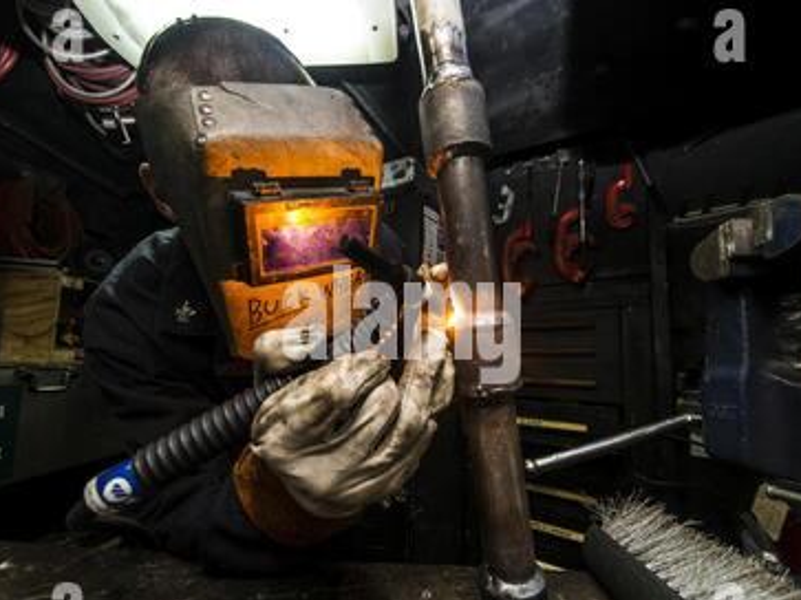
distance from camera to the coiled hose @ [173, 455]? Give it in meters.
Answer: 0.49 meters
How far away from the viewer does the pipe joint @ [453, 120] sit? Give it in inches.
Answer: 15 inches
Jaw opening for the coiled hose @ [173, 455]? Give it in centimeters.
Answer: 4 centimeters
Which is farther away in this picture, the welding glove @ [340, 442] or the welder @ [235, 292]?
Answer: The welder
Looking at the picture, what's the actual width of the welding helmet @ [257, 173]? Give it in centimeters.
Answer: 21 centimeters
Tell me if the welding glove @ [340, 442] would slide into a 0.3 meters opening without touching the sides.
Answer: Yes
